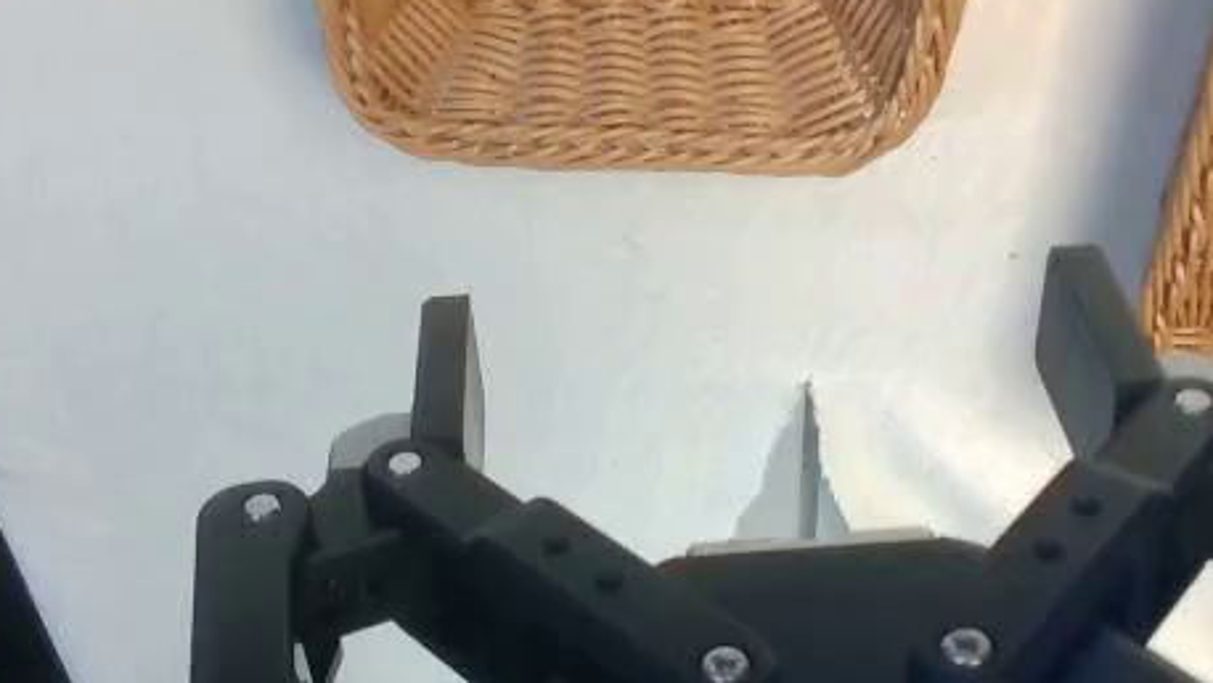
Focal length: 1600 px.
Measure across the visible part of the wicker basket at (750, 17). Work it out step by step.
Actual span ≈ 19.6 cm
Edge pixels: (324, 15), (960, 15)
Apparent span = 960 - 324 = 636 px
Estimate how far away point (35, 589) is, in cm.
79.5
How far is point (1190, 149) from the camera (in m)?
0.541
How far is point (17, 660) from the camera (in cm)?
125.7
